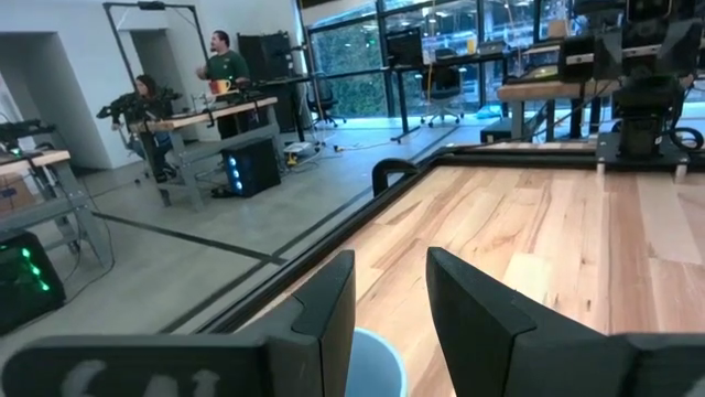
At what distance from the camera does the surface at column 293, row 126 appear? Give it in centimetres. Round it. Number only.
522
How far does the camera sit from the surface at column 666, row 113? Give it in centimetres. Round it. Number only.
57
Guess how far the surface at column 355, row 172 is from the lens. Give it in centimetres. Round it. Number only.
374
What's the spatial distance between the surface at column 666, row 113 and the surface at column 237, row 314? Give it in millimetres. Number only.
711
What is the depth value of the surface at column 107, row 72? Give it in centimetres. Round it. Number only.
462
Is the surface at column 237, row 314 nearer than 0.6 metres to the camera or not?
yep
